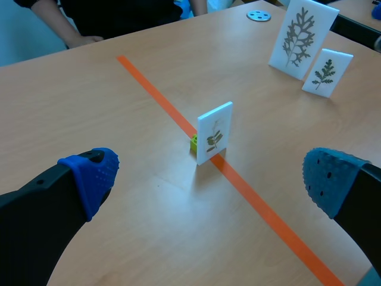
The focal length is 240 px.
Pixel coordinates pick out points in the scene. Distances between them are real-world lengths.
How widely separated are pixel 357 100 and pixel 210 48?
355 millimetres

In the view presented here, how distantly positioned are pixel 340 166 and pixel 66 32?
101.2 cm

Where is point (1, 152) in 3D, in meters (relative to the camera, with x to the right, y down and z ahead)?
(-0.304, 0.007, 0.368)

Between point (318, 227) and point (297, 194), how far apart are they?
5.1 centimetres

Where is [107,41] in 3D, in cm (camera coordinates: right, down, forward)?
(-21.8, -27.1, 59.1)

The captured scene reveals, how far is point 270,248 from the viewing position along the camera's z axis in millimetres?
293

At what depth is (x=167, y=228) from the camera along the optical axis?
304 mm

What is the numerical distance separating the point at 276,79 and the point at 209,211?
357mm

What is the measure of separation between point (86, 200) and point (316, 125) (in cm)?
44.5

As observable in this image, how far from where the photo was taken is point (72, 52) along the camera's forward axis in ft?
1.823

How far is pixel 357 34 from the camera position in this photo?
74.7 cm

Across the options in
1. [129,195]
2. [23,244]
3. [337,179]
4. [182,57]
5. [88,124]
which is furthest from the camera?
[182,57]

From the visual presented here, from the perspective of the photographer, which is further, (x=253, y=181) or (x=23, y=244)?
(x=253, y=181)

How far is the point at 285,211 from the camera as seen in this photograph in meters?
0.325

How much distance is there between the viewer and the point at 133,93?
18.47 inches

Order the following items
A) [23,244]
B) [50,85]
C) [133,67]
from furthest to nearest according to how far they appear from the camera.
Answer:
1. [133,67]
2. [50,85]
3. [23,244]

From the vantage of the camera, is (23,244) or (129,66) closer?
(23,244)

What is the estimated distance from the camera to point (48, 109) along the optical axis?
432mm

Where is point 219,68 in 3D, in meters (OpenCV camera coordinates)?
(0.062, -0.184, 0.540)

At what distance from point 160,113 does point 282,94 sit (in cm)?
26.0

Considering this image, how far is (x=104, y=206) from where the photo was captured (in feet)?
1.044

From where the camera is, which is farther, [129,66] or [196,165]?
[129,66]

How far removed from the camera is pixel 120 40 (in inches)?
23.52
